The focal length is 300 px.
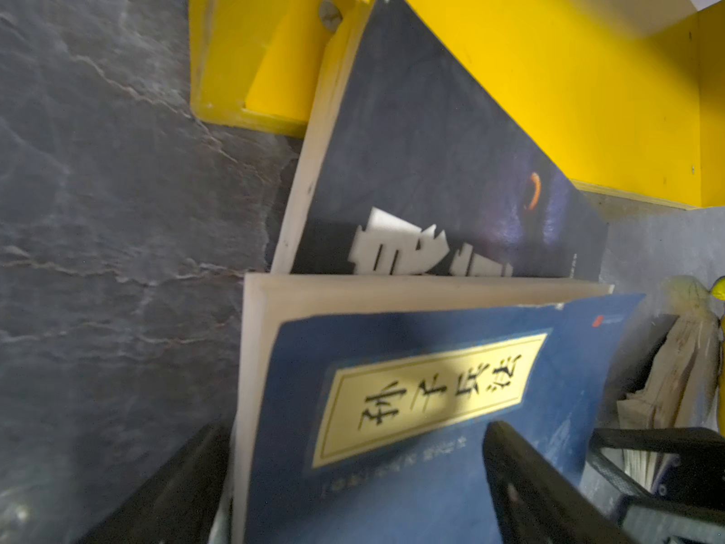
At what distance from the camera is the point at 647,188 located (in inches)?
10.56

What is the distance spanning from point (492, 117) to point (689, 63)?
0.39 m

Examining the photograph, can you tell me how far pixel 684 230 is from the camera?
361 millimetres

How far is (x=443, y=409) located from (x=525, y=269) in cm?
9.1

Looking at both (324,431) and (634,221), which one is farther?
(634,221)

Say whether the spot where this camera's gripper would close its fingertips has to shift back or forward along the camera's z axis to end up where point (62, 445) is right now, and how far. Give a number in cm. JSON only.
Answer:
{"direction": "back", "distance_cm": 1.7}

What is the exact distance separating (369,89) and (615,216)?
0.891ft

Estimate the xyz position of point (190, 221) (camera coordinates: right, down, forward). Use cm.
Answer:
(-5.4, -1.5, 9.3)

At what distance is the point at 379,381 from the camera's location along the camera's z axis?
0.259 feet

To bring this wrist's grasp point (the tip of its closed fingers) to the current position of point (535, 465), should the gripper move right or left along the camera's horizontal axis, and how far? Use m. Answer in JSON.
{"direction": "right", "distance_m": 0.046}

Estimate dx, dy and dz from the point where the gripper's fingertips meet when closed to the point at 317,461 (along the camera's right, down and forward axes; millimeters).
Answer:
(-6, -6, -19)

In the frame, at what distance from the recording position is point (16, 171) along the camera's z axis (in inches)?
2.83

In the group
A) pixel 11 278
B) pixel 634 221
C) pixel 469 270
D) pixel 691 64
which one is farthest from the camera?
pixel 691 64

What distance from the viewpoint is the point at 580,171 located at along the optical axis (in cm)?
20.4

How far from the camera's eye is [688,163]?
0.33 meters

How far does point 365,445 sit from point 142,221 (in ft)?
0.29

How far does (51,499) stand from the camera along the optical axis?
76mm

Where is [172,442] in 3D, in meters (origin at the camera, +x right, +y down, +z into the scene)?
(-0.058, 0.049, 0.091)

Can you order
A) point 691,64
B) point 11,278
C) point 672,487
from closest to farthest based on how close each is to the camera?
point 11,278 → point 672,487 → point 691,64

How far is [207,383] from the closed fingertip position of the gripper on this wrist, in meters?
0.05

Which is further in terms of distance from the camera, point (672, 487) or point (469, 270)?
point (672, 487)

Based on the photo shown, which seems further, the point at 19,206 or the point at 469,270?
the point at 469,270

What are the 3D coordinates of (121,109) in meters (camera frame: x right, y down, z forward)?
(-0.069, -0.043, 0.083)

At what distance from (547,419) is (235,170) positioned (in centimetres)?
16.0

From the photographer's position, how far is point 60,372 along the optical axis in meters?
0.08

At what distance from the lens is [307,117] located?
0.10m

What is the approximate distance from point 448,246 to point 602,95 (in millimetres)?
201
